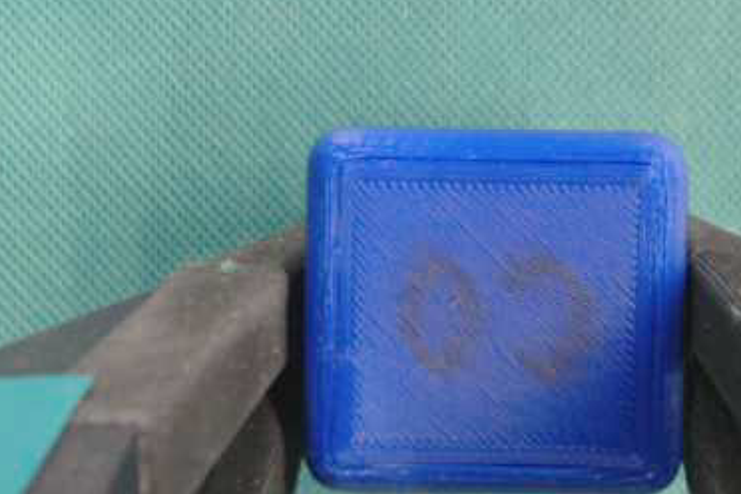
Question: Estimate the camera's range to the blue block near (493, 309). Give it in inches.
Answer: 5.2 inches

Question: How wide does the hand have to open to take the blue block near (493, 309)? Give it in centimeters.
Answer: 3.9 centimeters

